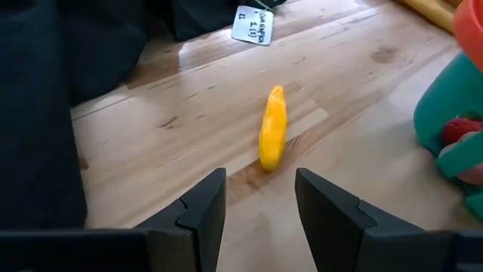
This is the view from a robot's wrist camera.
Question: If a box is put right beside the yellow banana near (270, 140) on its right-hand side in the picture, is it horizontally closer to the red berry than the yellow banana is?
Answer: yes

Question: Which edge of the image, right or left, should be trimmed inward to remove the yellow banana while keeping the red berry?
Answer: left

